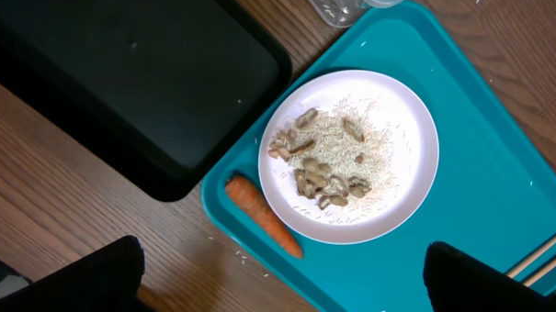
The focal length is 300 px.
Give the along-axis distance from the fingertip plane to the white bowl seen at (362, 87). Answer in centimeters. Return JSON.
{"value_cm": 22.5}
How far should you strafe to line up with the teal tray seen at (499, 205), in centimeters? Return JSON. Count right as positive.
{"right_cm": 25.4}
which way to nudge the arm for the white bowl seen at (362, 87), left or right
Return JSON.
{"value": "right"}
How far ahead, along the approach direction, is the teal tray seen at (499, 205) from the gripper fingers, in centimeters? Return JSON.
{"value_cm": 21.4}
